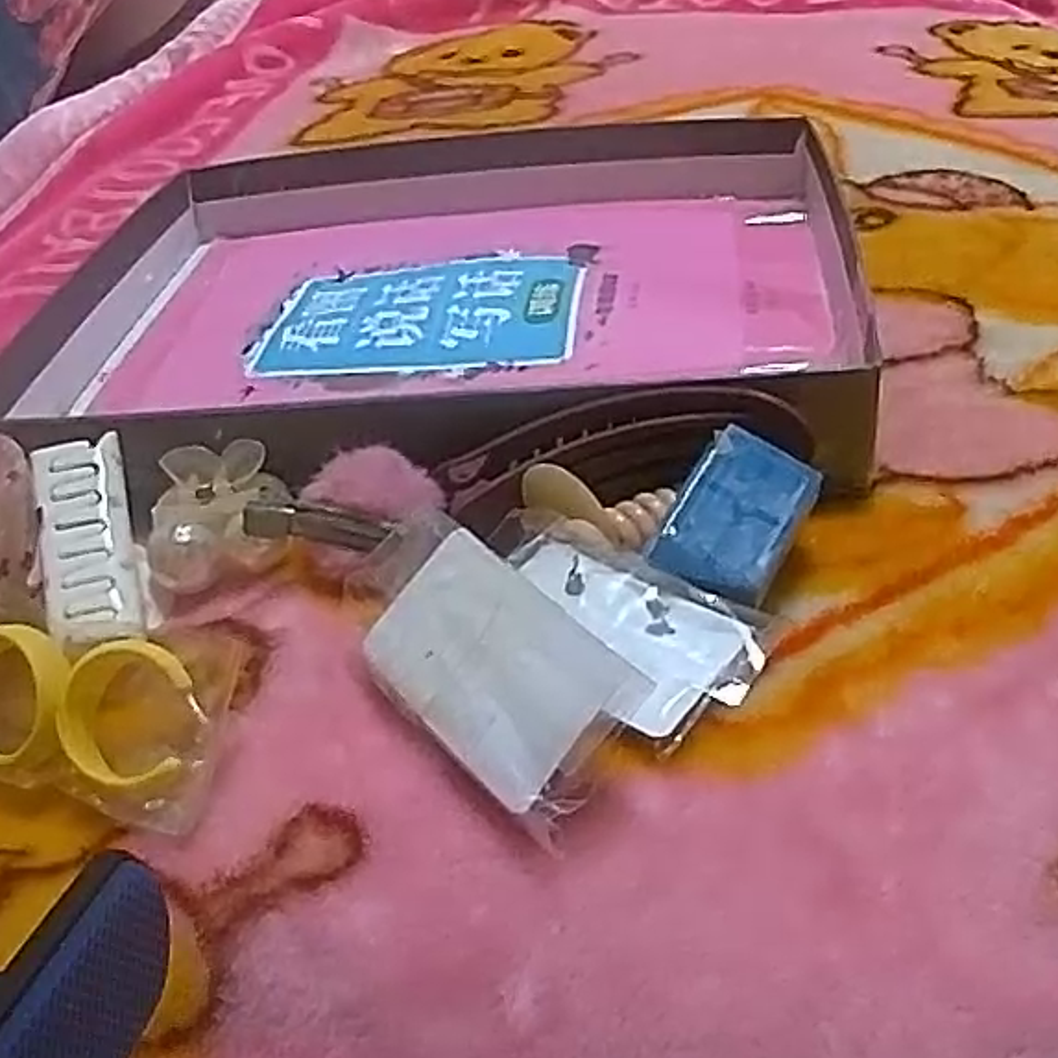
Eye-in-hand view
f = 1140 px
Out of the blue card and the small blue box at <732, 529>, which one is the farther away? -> The blue card
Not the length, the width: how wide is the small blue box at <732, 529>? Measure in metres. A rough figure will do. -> Roughly 0.03 meters
